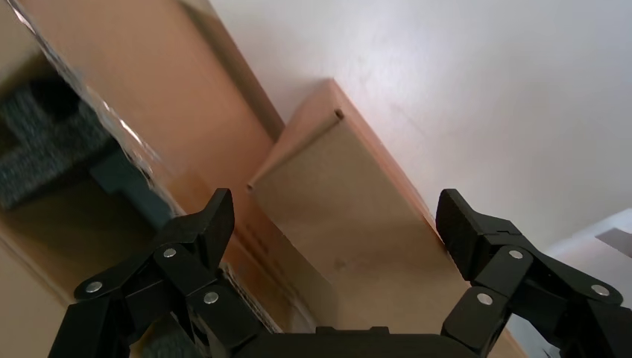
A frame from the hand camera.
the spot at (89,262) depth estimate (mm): 382
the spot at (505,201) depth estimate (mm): 404
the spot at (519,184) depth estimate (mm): 394
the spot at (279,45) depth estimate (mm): 320
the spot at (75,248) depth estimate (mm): 375
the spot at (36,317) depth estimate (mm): 345
